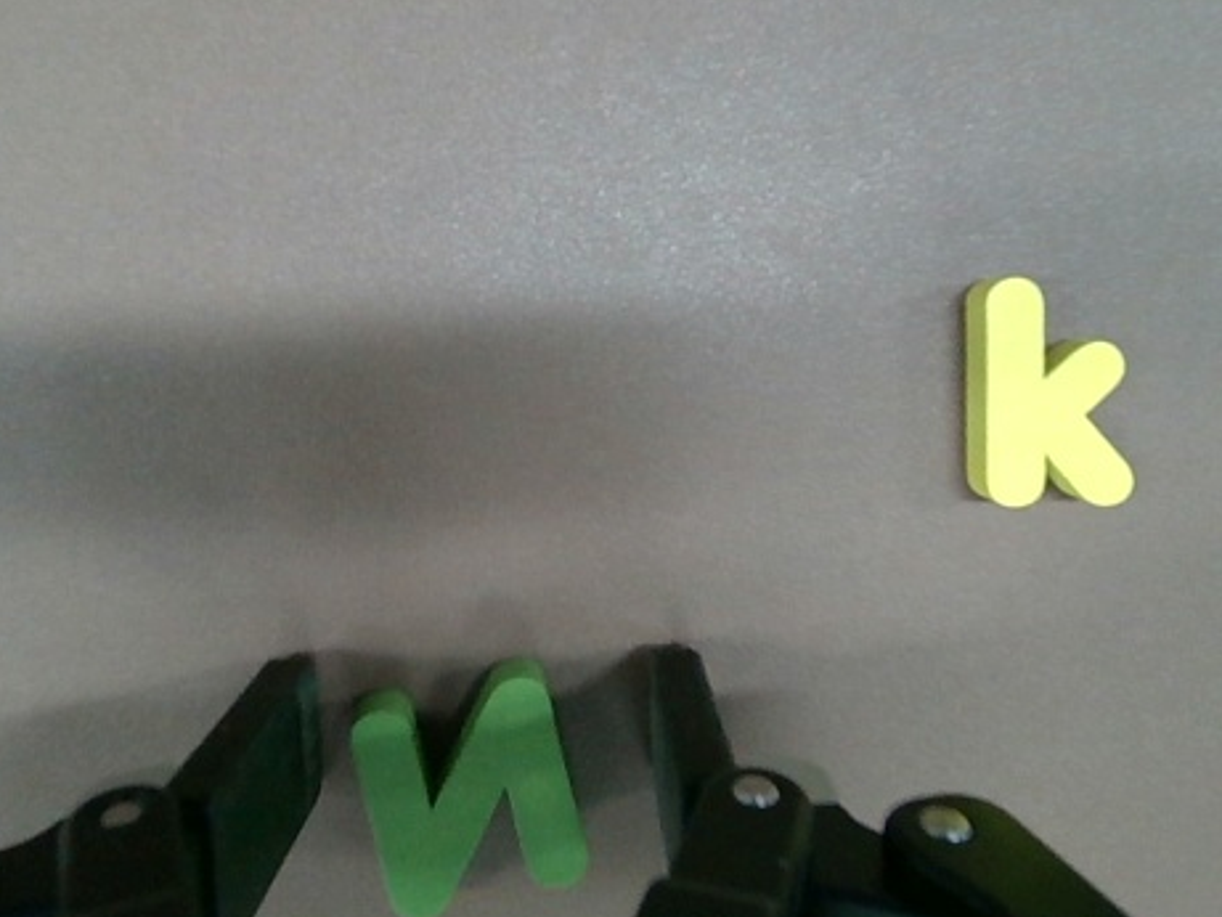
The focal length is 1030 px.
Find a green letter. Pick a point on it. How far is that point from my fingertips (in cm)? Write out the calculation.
Where the fingertips would meet: pixel (480, 698), depth ≈ 16.4 cm
Green letter: pixel (510, 743), depth ≈ 14.6 cm
Forward = object depth - fingertip depth = 14.6 - 16.4 = -1.8 cm
Right of the fingertips ≈ 0.5 cm
Down from the fingertips ≈ 0.0 cm
Distance = √(forward² + right² + down²) = √((-1.8)² + 0.5² + 0.0²) = 1.9 cm
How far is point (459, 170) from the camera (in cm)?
15.1
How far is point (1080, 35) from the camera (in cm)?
15.4
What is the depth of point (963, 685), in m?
0.15
